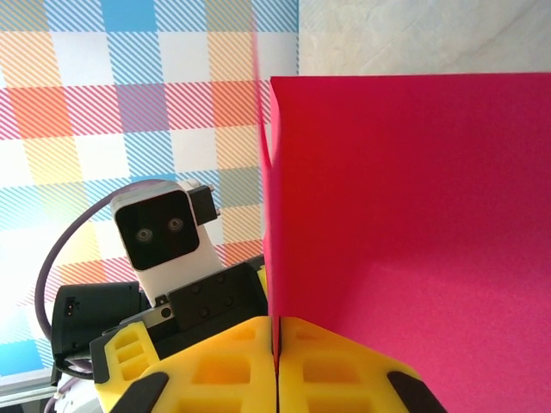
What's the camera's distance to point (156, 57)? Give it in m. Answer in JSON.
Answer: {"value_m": 0.611}
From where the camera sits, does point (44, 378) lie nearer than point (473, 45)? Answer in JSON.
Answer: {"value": false}
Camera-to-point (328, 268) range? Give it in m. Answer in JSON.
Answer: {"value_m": 0.185}
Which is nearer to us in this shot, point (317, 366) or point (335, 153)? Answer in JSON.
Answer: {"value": "point (317, 366)"}
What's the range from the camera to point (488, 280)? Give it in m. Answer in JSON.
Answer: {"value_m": 0.176}
